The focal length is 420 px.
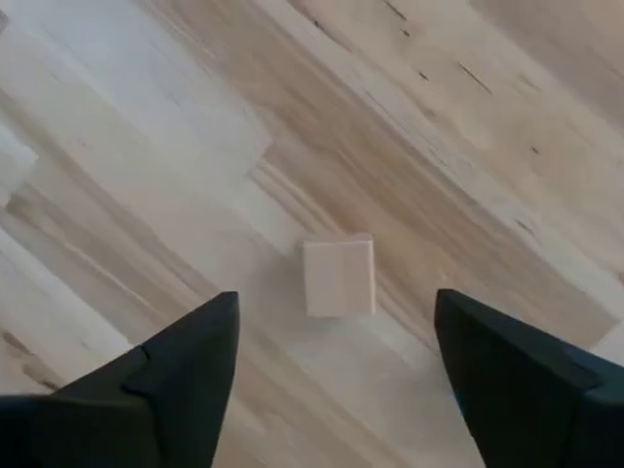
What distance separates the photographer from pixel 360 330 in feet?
0.662

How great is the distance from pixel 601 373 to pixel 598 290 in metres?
0.150

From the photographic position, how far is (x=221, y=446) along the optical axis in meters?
0.217

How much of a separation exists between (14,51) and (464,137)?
0.715 feet

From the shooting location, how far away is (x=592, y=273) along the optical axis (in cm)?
18.8

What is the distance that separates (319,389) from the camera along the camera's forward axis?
20.8cm

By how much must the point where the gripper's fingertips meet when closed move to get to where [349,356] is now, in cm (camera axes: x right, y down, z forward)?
(1.0, 4.1, 9.5)

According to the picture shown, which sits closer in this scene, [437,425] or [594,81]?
[594,81]

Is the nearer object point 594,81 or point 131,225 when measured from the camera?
point 594,81

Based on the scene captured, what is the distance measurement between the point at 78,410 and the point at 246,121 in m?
0.167

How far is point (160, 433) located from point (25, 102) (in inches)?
8.21

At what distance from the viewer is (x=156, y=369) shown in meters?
0.065

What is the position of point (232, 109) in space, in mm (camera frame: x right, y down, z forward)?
(-37, -58, 194)

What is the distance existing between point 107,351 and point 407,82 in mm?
199

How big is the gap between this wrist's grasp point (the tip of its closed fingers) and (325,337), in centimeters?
10.0

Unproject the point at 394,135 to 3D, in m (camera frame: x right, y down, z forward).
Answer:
(0.037, -0.044, 0.189)

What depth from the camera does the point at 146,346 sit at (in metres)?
0.074

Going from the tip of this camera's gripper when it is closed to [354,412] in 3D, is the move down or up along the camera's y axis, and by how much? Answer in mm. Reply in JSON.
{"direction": "down", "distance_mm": 69}

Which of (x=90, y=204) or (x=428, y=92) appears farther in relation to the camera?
(x=90, y=204)

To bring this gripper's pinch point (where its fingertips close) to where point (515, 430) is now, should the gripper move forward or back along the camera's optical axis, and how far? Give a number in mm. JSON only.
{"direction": "back", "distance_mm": 36}

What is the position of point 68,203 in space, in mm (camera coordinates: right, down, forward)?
(-123, -15, 208)

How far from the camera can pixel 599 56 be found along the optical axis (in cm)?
17.7

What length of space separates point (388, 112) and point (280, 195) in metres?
0.061

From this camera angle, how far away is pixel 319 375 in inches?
8.14

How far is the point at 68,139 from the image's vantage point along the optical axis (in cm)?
20.4
